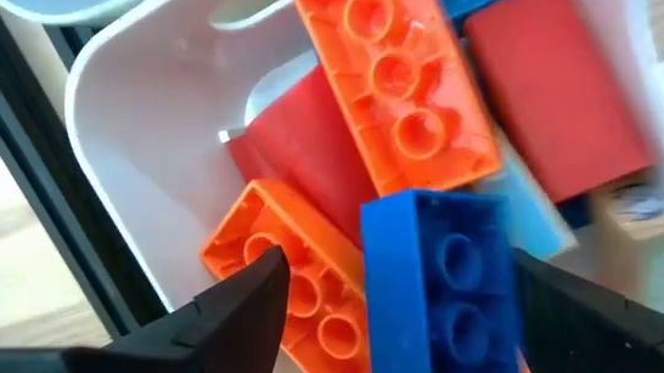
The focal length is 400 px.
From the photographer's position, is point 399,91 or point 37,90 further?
point 37,90

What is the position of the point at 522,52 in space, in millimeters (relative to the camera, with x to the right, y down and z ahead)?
(52, -36, 105)

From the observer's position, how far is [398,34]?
9.6 centimetres

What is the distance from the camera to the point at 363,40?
9.9cm

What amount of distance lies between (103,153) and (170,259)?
33mm

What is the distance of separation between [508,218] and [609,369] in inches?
1.99

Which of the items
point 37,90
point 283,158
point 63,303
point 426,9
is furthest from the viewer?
point 63,303

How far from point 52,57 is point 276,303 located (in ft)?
0.559

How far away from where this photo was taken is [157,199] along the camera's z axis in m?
0.115

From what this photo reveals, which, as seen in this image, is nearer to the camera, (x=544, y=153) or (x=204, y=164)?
(x=544, y=153)

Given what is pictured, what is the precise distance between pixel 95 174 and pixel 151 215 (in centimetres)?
1.7

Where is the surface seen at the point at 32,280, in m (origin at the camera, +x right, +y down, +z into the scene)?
(-0.164, 0.052, 0.223)

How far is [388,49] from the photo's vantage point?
98 mm

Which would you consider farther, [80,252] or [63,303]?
[63,303]

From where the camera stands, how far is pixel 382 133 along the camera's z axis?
0.104 metres

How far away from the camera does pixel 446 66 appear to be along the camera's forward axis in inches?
3.73

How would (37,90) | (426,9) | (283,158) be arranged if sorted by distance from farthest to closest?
(37,90)
(283,158)
(426,9)

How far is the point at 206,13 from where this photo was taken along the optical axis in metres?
0.112

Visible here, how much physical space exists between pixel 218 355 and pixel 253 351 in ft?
0.054

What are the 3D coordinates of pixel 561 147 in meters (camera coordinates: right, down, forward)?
(0.063, -0.011, 0.104)

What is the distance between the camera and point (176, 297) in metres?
0.111

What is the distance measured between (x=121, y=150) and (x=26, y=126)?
115 mm

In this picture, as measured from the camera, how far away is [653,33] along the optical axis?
0.135 m
